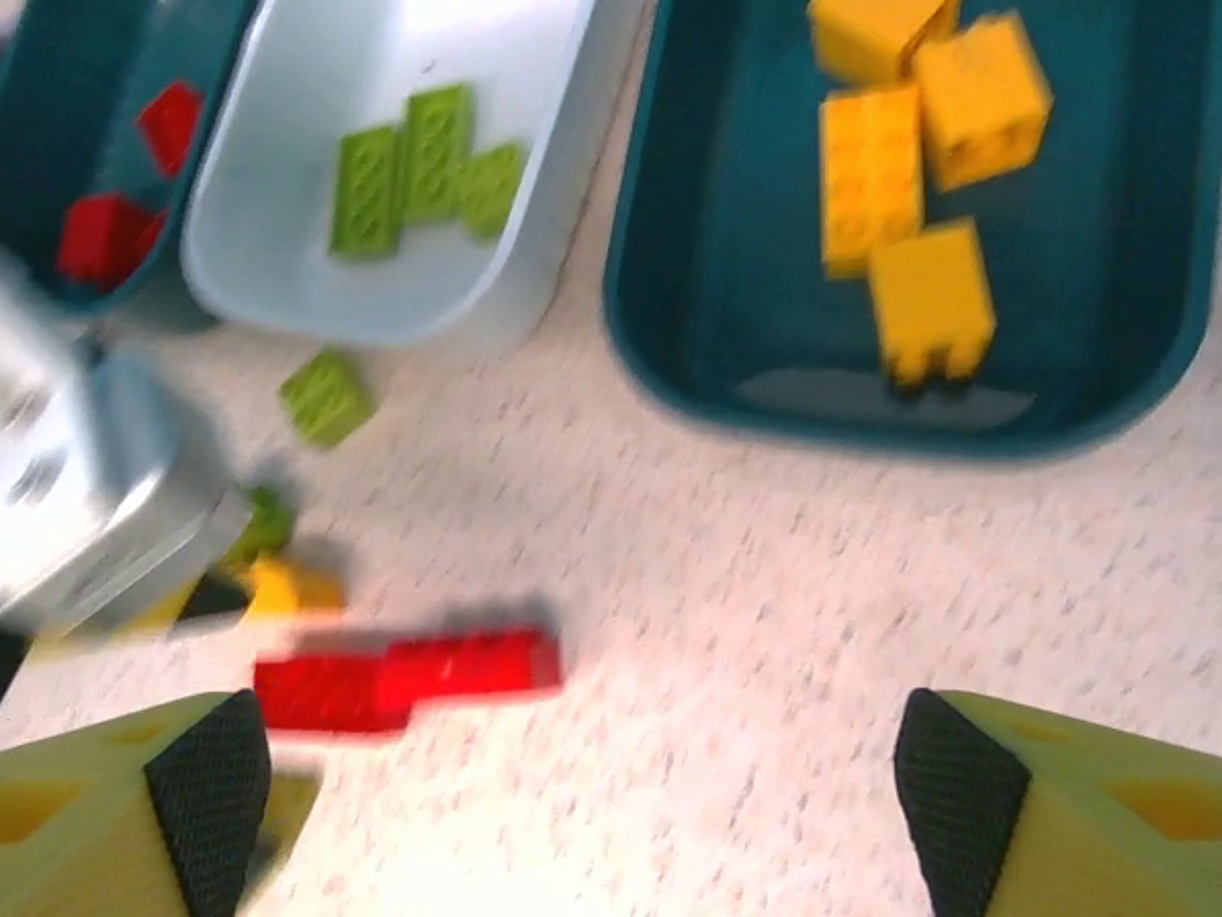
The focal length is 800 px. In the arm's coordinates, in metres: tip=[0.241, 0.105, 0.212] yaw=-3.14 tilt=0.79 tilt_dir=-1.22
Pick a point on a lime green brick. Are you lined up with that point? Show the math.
Lime green brick: pixel (437, 127)
Spot straight below the gripper: (771, 678)
Gap right in the image ≈ -0.135 m
Gap up in the image ≈ 0.247 m
Image right, in the arm's axes = (cos(yaw), sin(yaw)) = (cos(-3.14), sin(-3.14)) = (-1.000, -0.002)
Image up, in the arm's axes = (-sin(yaw), cos(yaw)) = (0.002, -1.000)
Move = gap right × image right + gap up × image up = -0.135 × (-1.000, -0.002) + 0.247 × (0.002, -1.000) = (0.135, -0.247) m
New position = tip + move = (0.241, 0.105) + (0.135, -0.247) = (0.376, -0.142) m
Distance to move = √(0.135² + (-0.247)²) = 0.281 m
Lined up (within 0.02 m)? 0.281 ≥ 0.02, so no
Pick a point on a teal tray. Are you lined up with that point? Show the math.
Teal tray: pixel (727, 324)
Spot straight below the gripper: (771, 678)
Gap right in the image ≈ -0.007 m
Gap up in the image ≈ 0.131 m
Image right, in the arm's axes = (cos(yaw), sin(yaw)) = (cos(-3.14), sin(-3.14)) = (-1.000, -0.002)
Image up, in the arm's axes = (-sin(yaw), cos(yaw)) = (0.002, -1.000)
Move = gap right × image right + gap up × image up = -0.007 × (-1.000, -0.002) + 0.131 × (0.002, -1.000) = (0.007, -0.131) m
New position = tip + move = (0.241, 0.105) + (0.007, -0.131) = (0.248, -0.026) m
Distance to move = √(0.007² + (-0.131)²) = 0.131 m
Lined up (within 0.02 m)? 0.131 ≥ 0.02, so no
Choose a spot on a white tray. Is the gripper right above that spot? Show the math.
White tray: pixel (369, 21)
Spot straight below the gripper: (771, 678)
Gap right in the image ≈ -0.172 m
Gap up in the image ≈ 0.314 m
Image right, in the arm's axes = (cos(yaw), sin(yaw)) = (cos(-3.14), sin(-3.14)) = (-1.000, -0.002)
Image up, in the arm's axes = (-sin(yaw), cos(yaw)) = (0.002, -1.000)
Move = gap right × image right + gap up × image up = -0.172 × (-1.000, -0.002) + 0.314 × (0.002, -1.000) = (0.173, -0.314) m
New position = tip + move = (0.241, 0.105) + (0.173, -0.314) = (0.414, -0.209) m
Distance to move = √(0.173² + (-0.314)²) = 0.359 m
Lined up (within 0.02 m)? 0.359 ≥ 0.02, so no
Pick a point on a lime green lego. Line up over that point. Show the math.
Lime green lego: pixel (328, 404)
Spot straight below the gripper: (771, 678)
Gap right in the image ≈ -0.178 m
Gap up in the image ≈ 0.113 m
Image right, in the arm's axes = (cos(yaw), sin(yaw)) = (cos(-3.14), sin(-3.14)) = (-1.000, -0.002)
Image up, in the arm's axes = (-sin(yaw), cos(yaw)) = (0.002, -1.000)
Move = gap right × image right + gap up × image up = -0.178 × (-1.000, -0.002) + 0.113 × (0.002, -1.000) = (0.178, -0.113) m
New position = tip + move = (0.241, 0.105) + (0.178, -0.113) = (0.419, -0.008) m
Distance to move = √(0.178² + (-0.113)²) = 0.211 m
Lined up already (within 0.02 m)? 0.211 ≥ 0.02, so no
